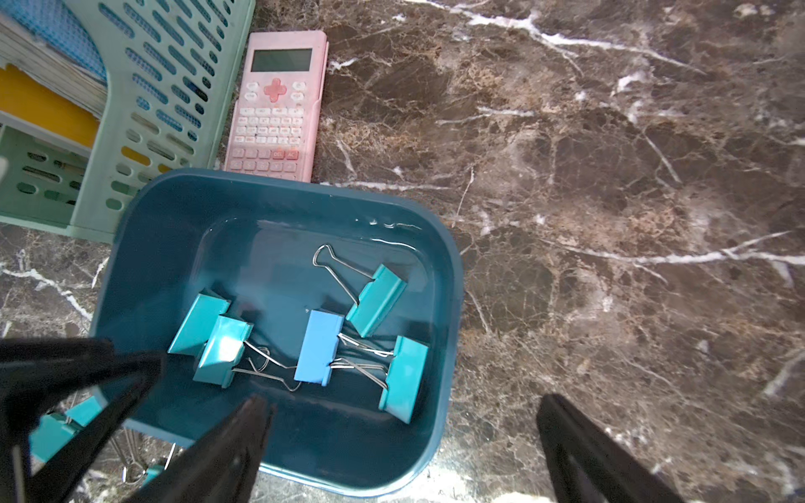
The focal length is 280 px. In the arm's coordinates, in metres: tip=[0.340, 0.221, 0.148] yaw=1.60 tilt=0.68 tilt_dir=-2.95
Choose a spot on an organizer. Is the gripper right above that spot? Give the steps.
Organizer: at (172, 46)
Where the gripper would land: (421, 361)
Gap right in the picture ≈ -0.192 m
Gap up in the picture ≈ 0.224 m
Picture right, in the arm's axes = (cos(yaw), sin(yaw)) = (cos(1.60), sin(1.60)) = (-0.029, 1.000)
Picture up, in the arm's axes = (-sin(yaw), cos(yaw)) = (-1.000, -0.029)
Move = gap right · picture right + gap up · picture up = -0.192 · (-0.029, 1.000) + 0.224 · (-1.000, -0.029) = (-0.218, -0.198) m
Target = tip + move = (0.340, 0.221) + (-0.218, -0.198) = (0.122, 0.023) m
Length of the move = √((-0.218)² + (-0.198)²) = 0.294 m
Lined up (within 0.02 m)? 0.294 ≥ 0.02, so no
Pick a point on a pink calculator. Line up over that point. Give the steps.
Pink calculator: at (275, 119)
Where the gripper would land: (421, 361)
Gap right in the picture ≈ -0.129 m
Gap up in the picture ≈ 0.190 m
Picture right, in the arm's axes = (cos(yaw), sin(yaw)) = (cos(1.60), sin(1.60)) = (-0.029, 1.000)
Picture up, in the arm's axes = (-sin(yaw), cos(yaw)) = (-1.000, -0.029)
Move = gap right · picture right + gap up · picture up = -0.129 · (-0.029, 1.000) + 0.190 · (-1.000, -0.029) = (-0.186, -0.135) m
Target = tip + move = (0.340, 0.221) + (-0.186, -0.135) = (0.154, 0.086) m
Length of the move = √((-0.186)² + (-0.135)²) = 0.230 m
Already lined up (within 0.02 m)? 0.230 ≥ 0.02, so no
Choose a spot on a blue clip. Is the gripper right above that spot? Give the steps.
Blue clip: at (208, 306)
Where the gripper would land: (421, 361)
Gap right in the picture ≈ -0.179 m
Gap up in the picture ≈ 0.035 m
Picture right, in the arm's axes = (cos(yaw), sin(yaw)) = (cos(1.60), sin(1.60)) = (-0.029, 1.000)
Picture up, in the arm's axes = (-sin(yaw), cos(yaw)) = (-1.000, -0.029)
Move = gap right · picture right + gap up · picture up = -0.179 · (-0.029, 1.000) + 0.035 · (-1.000, -0.029) = (-0.030, -0.180) m
Target = tip + move = (0.340, 0.221) + (-0.030, -0.180) = (0.310, 0.041) m
Length of the move = √((-0.030)² + (-0.180)²) = 0.182 m
Lined up (within 0.02 m)? 0.182 ≥ 0.02, so no
